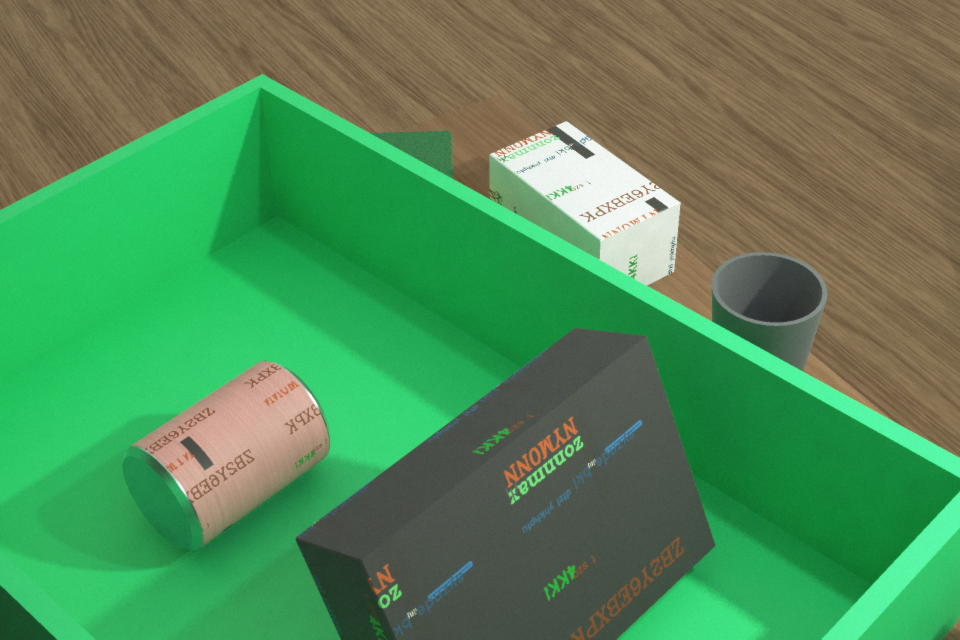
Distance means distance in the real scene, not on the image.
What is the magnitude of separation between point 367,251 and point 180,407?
186 millimetres

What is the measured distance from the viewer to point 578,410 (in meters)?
0.798

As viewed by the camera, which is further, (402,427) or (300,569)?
(402,427)

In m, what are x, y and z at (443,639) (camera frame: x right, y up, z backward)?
(-0.018, -0.160, -0.748)

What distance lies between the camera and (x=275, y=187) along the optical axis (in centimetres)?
114.9

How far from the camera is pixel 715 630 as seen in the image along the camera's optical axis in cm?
86.5

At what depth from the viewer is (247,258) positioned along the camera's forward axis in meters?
1.129

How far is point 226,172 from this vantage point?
110.6 centimetres

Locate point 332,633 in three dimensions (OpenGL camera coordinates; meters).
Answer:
(-0.085, -0.181, -0.867)

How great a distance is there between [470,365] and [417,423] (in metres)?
0.066

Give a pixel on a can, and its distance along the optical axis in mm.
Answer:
(226, 454), 885 mm

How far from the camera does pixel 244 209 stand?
3.735 feet

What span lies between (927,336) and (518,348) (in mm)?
1494

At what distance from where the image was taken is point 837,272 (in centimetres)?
247.9

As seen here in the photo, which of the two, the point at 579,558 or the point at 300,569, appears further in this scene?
the point at 300,569

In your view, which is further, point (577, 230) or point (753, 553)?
point (577, 230)

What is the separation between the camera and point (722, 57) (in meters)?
2.990

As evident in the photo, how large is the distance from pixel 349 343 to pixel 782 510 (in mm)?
327
